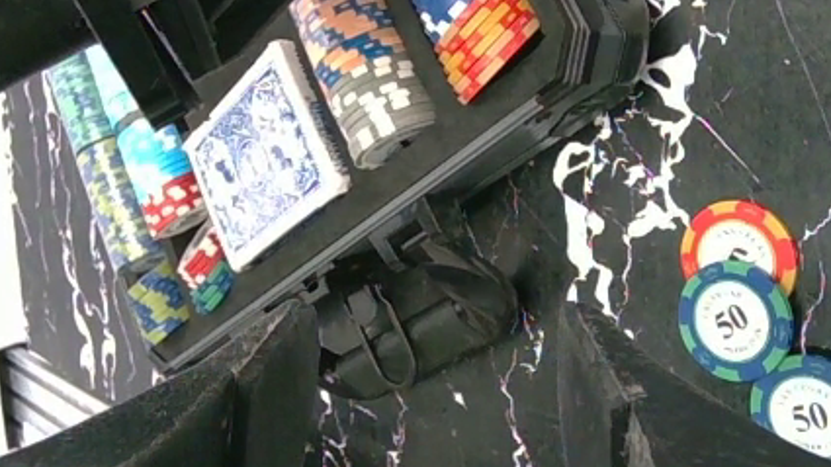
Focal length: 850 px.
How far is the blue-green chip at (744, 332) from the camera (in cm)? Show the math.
Actual span ≈ 3.8 cm
Opposite edges: (696, 274), (772, 366)
Span in pixels = √((772 - 696)² + (366 - 274)²) = 119 px
Distance from the camera = focal length · actual span / span in pixels = 850 · 3.8 / 119 = 27.1 cm
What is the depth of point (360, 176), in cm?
32.0
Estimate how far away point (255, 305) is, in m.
0.381
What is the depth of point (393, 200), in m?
0.310
